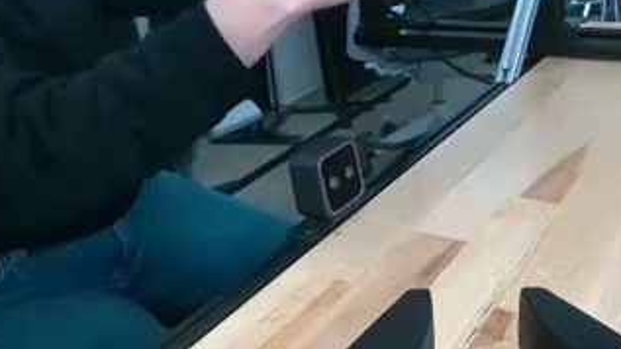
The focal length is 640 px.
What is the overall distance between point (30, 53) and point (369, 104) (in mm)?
2566

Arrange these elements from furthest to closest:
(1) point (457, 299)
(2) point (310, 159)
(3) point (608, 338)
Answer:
1. (2) point (310, 159)
2. (1) point (457, 299)
3. (3) point (608, 338)

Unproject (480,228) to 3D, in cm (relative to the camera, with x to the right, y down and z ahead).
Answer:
(11.8, 3.7, 43.2)

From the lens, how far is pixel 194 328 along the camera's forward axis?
0.377 meters

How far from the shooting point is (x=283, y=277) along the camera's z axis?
41.6 centimetres

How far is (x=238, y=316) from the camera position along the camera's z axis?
0.385m

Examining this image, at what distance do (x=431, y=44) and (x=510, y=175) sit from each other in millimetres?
463

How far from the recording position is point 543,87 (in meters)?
0.684

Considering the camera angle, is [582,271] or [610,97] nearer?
[582,271]

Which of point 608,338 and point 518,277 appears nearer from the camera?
point 608,338

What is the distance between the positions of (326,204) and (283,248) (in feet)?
0.137

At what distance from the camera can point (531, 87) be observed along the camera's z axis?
68.9cm

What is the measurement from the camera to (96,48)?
0.596m

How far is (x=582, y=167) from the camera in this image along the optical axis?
492 mm

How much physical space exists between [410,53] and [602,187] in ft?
1.758

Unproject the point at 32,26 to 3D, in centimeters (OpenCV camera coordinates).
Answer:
(-21.3, -11.4, 54.5)

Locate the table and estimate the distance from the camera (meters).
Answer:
(569,222), 0.420 meters

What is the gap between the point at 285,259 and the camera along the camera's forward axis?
429mm
